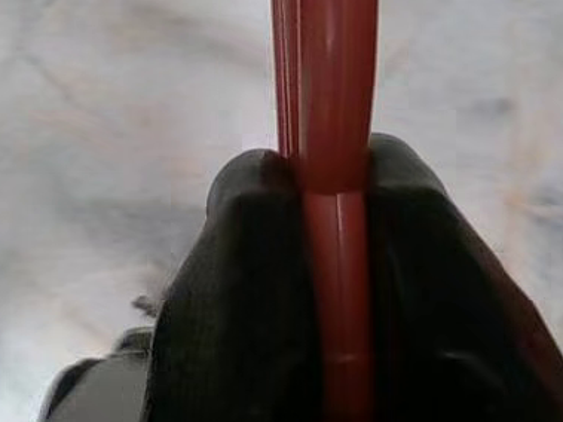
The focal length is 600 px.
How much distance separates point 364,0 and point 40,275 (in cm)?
59.1

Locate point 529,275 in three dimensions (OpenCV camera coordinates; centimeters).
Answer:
(25.3, 6.5, 64.9)

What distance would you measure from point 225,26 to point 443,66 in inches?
8.82

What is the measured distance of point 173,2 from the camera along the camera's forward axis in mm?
584

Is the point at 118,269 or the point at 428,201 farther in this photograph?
the point at 118,269

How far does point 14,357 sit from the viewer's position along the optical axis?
598mm

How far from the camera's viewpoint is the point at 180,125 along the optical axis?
1.947ft

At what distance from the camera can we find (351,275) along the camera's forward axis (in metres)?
0.069

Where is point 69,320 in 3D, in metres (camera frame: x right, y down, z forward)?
(-0.218, 0.112, 0.600)

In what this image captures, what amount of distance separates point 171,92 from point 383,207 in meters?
0.546

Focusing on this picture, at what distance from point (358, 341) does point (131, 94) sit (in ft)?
1.834

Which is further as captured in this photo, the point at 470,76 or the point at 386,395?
the point at 470,76

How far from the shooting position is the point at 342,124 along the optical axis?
0.070 metres

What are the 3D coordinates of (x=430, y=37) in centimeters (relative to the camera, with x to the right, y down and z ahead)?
(14.8, -17.5, 61.1)

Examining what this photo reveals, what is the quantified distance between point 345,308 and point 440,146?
0.579 meters

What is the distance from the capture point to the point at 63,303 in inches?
23.53

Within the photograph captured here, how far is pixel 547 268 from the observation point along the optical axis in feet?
2.132

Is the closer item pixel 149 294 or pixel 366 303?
pixel 366 303

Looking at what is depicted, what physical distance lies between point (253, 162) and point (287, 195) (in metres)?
0.011

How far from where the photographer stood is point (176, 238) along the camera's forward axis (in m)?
0.601

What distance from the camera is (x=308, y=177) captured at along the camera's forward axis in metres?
0.073
